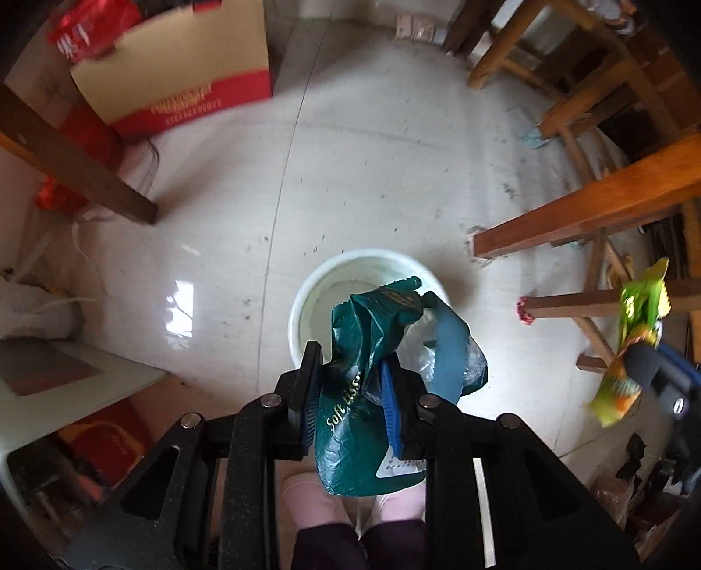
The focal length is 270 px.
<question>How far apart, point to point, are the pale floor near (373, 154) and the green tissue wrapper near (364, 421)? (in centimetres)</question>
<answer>47.7 centimetres</answer>
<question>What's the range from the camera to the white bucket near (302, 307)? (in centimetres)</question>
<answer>26.8 centimetres</answer>
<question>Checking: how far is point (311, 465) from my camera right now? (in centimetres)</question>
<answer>39.5 centimetres</answer>
